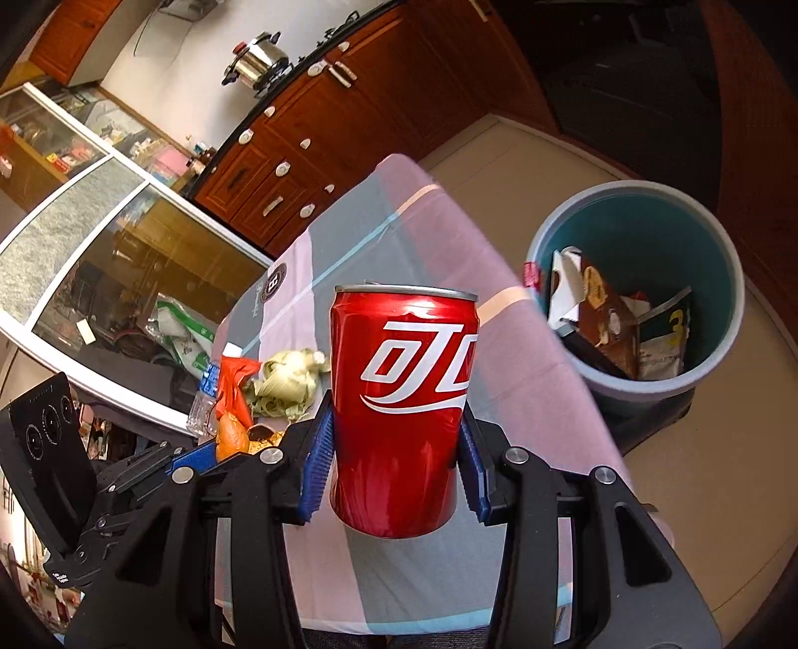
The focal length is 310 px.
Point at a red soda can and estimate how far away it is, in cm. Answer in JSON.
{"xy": [403, 343], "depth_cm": 8.7}
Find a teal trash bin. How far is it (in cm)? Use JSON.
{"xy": [652, 239], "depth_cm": 26.6}
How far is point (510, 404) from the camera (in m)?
0.188
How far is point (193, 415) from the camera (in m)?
0.382
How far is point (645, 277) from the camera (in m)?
0.328
